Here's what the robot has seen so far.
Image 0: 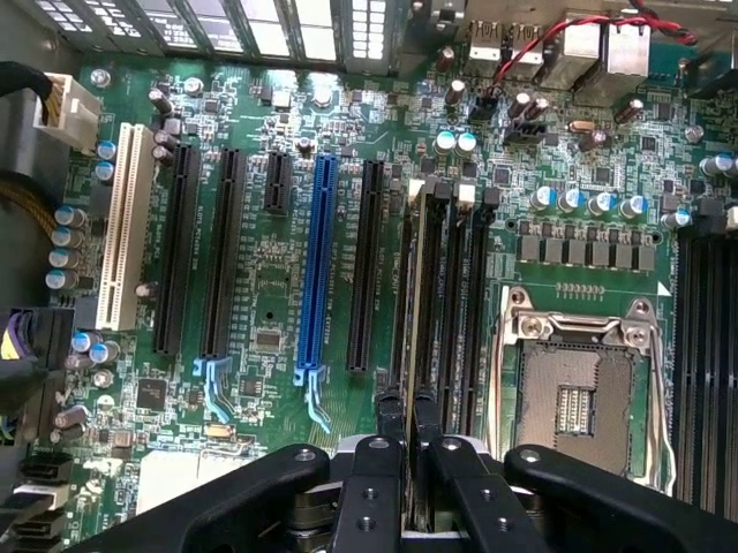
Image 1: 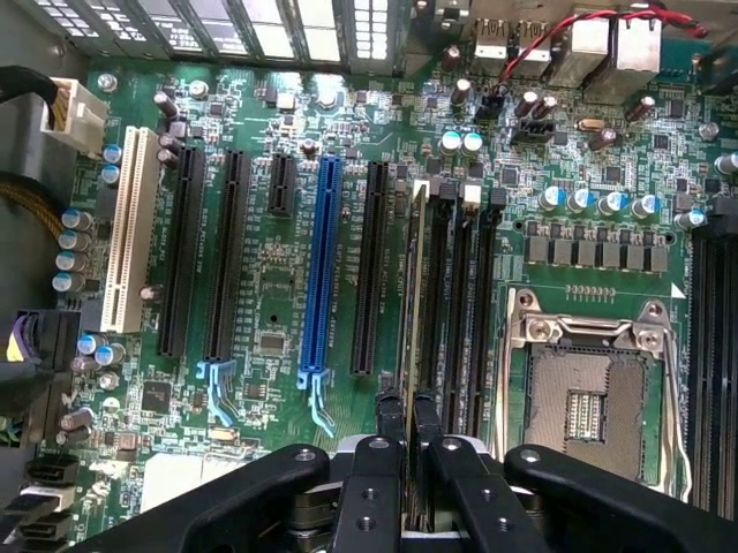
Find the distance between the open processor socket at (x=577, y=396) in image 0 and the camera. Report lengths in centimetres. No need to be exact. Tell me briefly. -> About 20 cm from the camera.
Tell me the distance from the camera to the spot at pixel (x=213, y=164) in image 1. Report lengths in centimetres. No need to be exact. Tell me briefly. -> Looks like 20 cm.
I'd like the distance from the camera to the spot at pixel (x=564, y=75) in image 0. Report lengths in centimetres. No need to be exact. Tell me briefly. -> About 19 cm from the camera.
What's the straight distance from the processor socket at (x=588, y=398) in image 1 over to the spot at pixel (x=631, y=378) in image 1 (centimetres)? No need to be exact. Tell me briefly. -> The distance is about 2 cm.
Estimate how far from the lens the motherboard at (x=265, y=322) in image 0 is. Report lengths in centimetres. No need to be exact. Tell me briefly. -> The motherboard at (x=265, y=322) in image 0 sits about 20 cm away.
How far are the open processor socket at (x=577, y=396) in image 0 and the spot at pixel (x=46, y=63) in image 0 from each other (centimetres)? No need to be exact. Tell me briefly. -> Just about 27 cm.
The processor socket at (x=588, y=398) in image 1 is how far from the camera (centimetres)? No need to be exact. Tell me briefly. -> Approximately 19 cm.
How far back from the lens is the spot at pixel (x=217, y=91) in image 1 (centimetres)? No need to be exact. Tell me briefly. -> Close to 20 cm.
